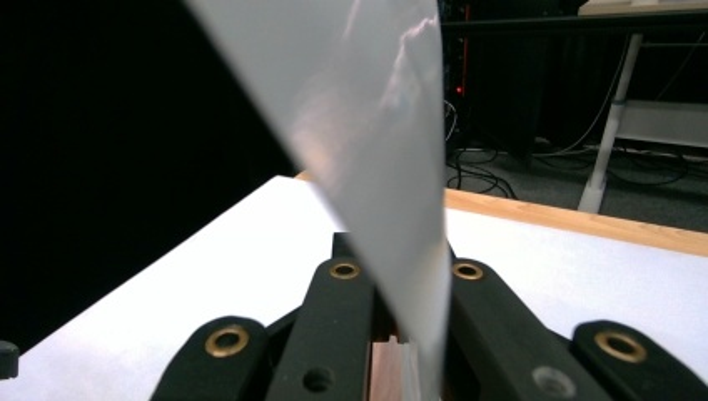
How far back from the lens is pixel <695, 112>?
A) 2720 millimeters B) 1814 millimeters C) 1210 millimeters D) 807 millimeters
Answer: C
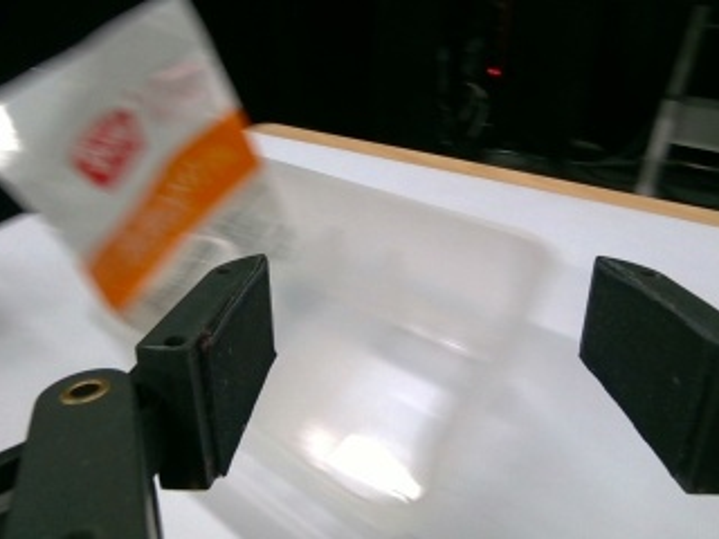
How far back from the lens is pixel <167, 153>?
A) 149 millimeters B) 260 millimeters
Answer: B
